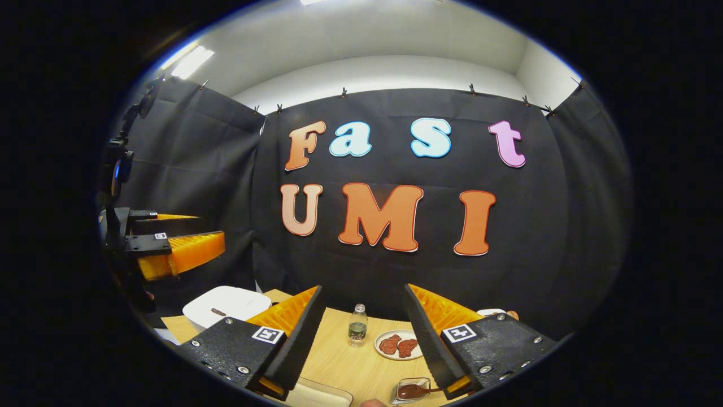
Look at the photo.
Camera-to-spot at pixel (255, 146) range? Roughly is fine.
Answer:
~1.11 m
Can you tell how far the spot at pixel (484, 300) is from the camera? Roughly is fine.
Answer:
~0.60 m
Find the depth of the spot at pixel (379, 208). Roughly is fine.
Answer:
~0.77 m
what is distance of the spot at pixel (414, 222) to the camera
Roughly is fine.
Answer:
~0.73 m
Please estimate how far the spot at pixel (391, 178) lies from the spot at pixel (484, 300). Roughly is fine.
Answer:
~0.80 m
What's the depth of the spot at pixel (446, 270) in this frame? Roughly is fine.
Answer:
~0.68 m
